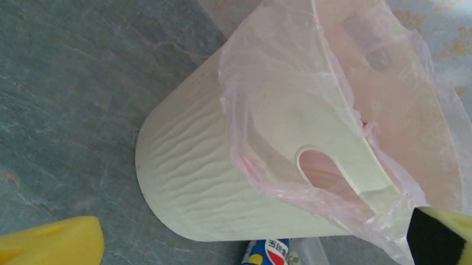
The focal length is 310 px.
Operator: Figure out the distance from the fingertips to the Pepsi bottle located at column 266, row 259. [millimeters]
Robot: About 363 mm
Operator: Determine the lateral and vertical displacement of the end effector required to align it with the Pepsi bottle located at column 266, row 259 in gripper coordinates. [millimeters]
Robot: Right: 17 mm, then down: 291 mm
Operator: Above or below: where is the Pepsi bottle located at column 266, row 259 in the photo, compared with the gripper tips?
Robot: Below
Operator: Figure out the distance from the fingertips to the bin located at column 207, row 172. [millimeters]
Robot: About 193 mm
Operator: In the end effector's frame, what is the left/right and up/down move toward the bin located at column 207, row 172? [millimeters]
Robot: Left: 42 mm, then down: 102 mm
